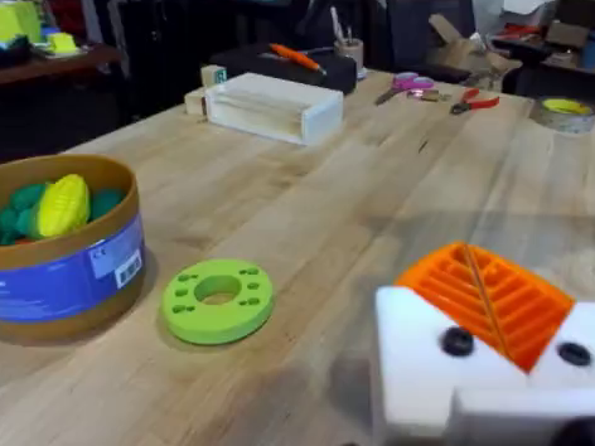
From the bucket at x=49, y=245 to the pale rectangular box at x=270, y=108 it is 42.9 centimetres.
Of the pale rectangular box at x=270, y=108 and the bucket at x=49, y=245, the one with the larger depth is the pale rectangular box.
